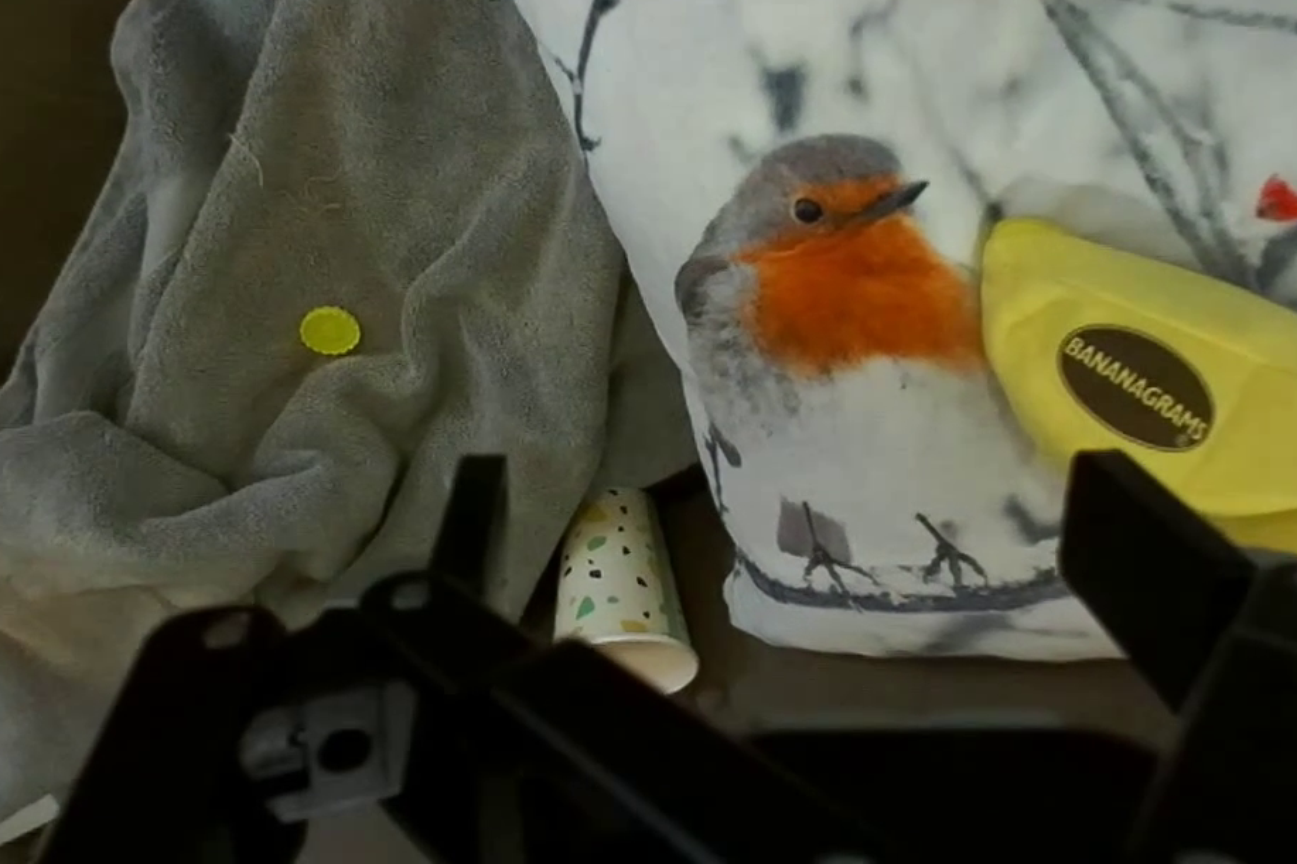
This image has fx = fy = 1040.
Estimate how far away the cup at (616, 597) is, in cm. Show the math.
Actual span ~ 7.2 cm
Endpoints: (553, 616), (673, 581)
Span in the image = sqrt((673 - 553)**2 + (616 - 581)**2) = 125 px
Depth = focal length * actual span / span in the image = 1040 * 7.2 / 125 = 59.9 cm
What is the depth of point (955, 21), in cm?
33.4
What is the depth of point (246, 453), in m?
0.578
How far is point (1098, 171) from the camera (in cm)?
33.0
